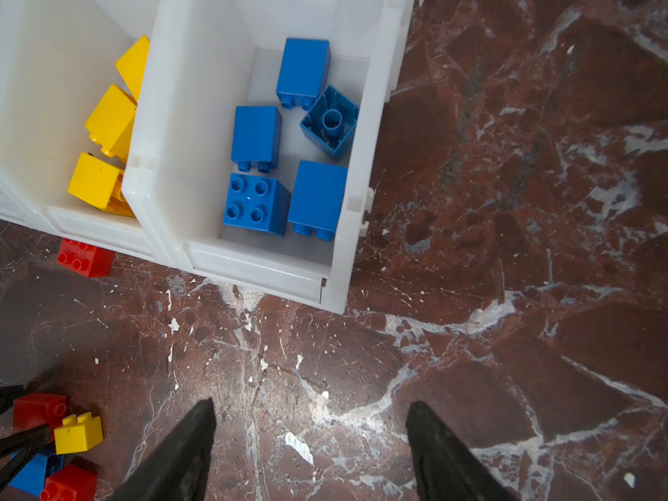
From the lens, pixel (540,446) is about 7.5 inches away.
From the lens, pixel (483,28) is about 8.1 inches away.
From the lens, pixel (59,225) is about 7.8 inches away.
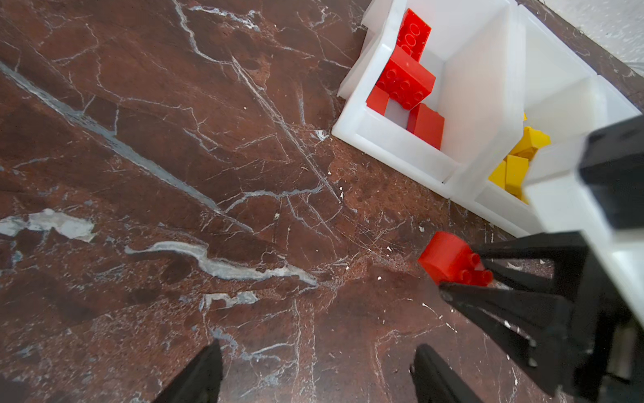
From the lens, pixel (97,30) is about 7.4 inches away.
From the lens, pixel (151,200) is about 7.0 inches away.
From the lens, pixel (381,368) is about 8.4 inches away.
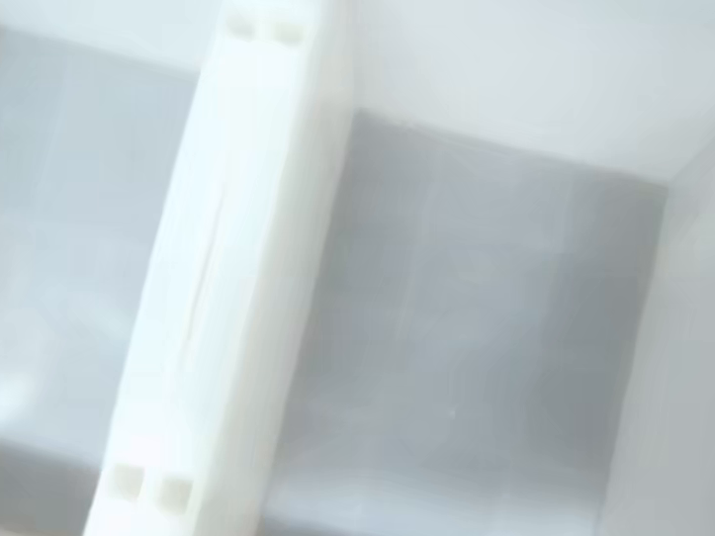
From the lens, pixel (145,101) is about 8.9 inches away.
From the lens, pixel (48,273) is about 8.4 inches away.
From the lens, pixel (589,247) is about 8.2 inches away.
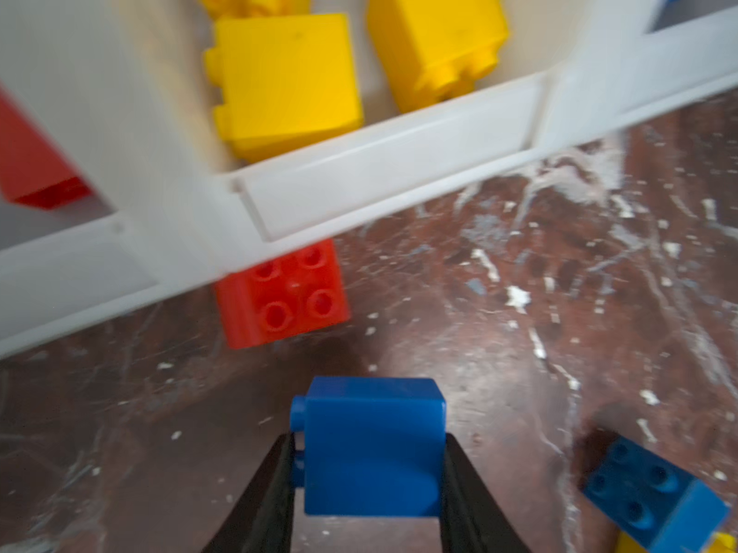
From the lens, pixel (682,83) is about 4.3 inches away.
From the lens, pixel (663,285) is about 5.9 inches away.
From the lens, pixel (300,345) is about 5.0 inches away.
